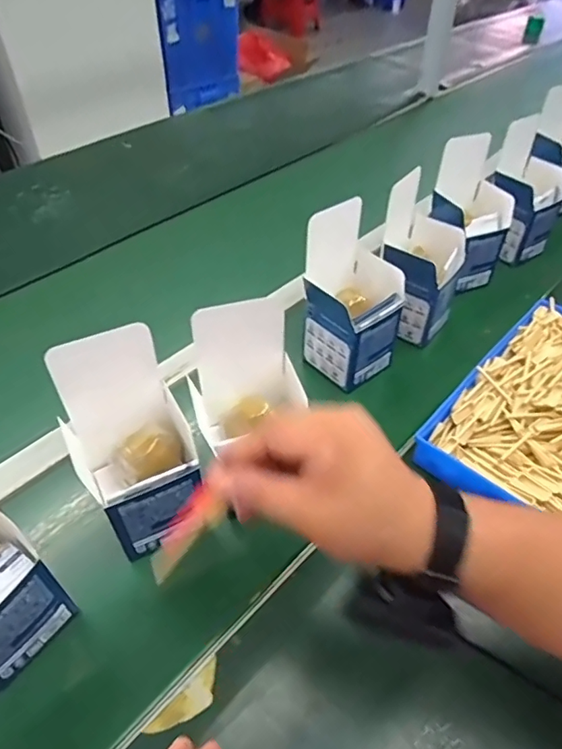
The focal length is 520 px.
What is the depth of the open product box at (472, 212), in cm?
72.4
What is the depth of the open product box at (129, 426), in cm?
43.4
